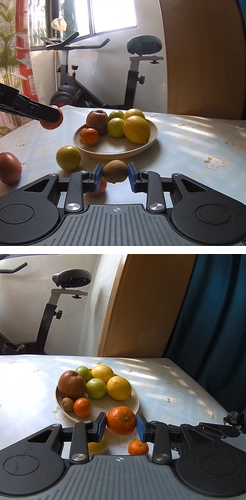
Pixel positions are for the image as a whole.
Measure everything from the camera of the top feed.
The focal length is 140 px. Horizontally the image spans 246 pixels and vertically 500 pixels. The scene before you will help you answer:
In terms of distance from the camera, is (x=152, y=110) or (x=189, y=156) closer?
(x=189, y=156)

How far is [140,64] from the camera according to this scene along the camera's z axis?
1057 mm

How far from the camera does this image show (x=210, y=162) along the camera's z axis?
222 mm

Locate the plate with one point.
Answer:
[114,151]

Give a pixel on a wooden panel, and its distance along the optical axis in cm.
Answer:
[203, 56], 38.7 cm

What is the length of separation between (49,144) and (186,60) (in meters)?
0.505

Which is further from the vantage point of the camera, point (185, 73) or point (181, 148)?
point (185, 73)

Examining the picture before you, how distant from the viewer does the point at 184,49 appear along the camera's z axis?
0.406m

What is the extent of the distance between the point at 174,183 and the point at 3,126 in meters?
0.943

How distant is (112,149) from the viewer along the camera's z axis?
292mm

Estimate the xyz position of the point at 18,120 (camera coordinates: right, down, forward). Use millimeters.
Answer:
(-671, -30, 738)

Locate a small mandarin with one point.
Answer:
(100, 187)

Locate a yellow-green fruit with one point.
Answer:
(67, 157)

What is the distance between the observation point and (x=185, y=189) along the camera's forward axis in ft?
0.214

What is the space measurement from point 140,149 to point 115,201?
10.4 cm

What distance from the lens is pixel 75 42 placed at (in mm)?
1182

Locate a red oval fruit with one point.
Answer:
[8, 168]

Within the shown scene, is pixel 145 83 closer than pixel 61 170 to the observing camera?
No

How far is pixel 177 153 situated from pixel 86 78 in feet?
4.047

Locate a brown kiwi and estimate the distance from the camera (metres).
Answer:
(115, 171), 0.129 metres

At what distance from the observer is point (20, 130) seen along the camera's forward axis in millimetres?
453

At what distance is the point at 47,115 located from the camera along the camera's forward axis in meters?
0.142

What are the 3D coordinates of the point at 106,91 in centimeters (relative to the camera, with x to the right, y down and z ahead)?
(-14.8, -28.8, 127.1)
